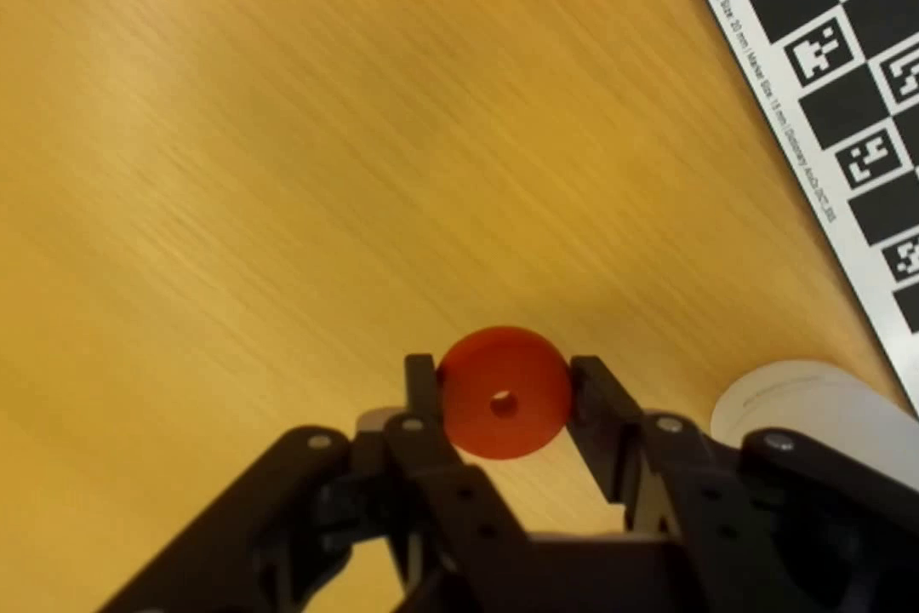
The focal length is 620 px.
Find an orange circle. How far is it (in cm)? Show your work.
Pixel: (503, 352)
Edges: (496, 326), (515, 458)
Apparent span = √((515 − 496)² + (458 − 326)²) = 133 px
Real span ≈ 3.7 cm
Depth = focal length × real span ÷ apparent span = 620 × 3.7 ÷ 133 = 17.2 cm
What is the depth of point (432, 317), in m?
0.266
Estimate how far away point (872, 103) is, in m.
0.198
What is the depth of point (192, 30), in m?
0.234
